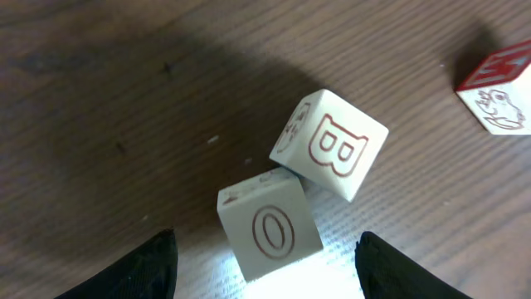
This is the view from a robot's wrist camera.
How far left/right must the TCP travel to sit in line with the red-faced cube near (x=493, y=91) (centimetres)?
Right by 10.0 cm

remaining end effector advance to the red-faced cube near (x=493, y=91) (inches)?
1.8 in

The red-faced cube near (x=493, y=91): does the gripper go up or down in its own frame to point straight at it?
Up

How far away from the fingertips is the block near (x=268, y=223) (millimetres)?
9 mm

